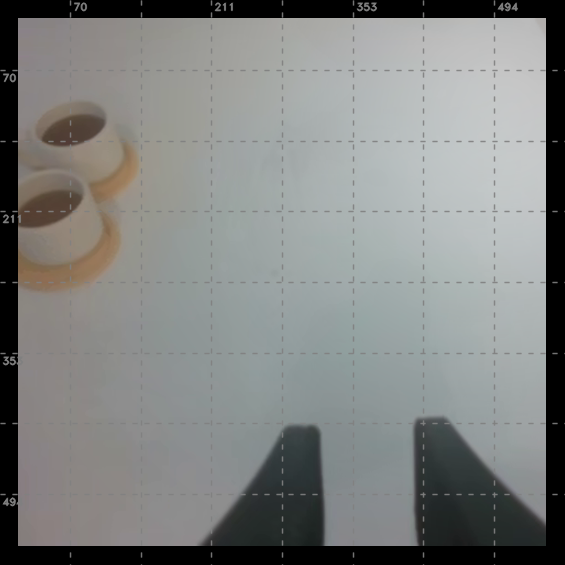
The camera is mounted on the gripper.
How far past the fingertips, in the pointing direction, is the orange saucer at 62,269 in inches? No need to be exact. 13 inches ahead.
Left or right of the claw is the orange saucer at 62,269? Left for the orange saucer at 62,269.
